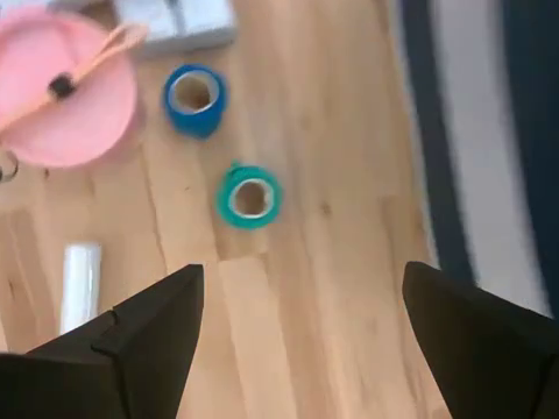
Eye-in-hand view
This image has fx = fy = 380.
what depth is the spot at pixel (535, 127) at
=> 196 mm
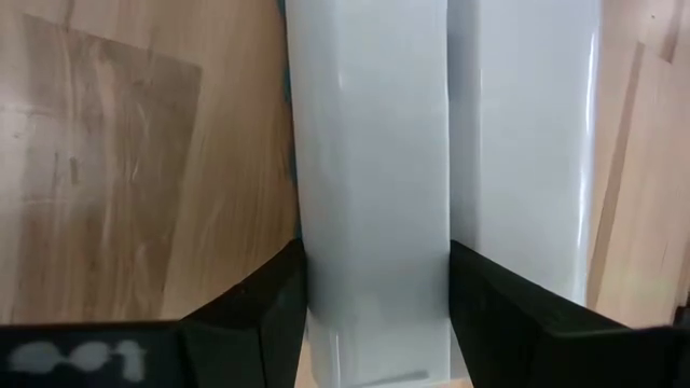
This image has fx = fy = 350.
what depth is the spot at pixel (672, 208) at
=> 248 mm
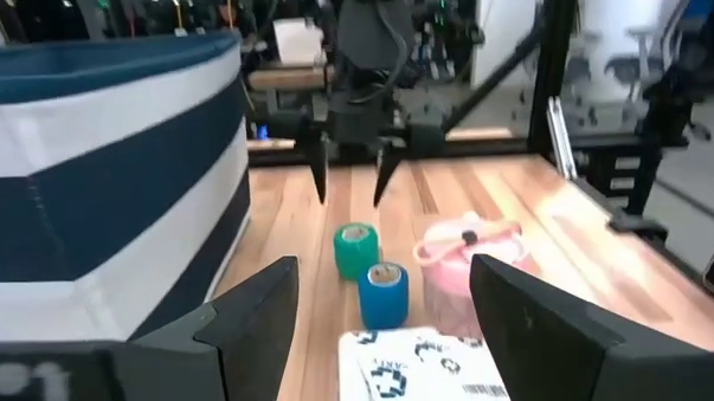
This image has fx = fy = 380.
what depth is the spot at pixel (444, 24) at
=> 2173 mm
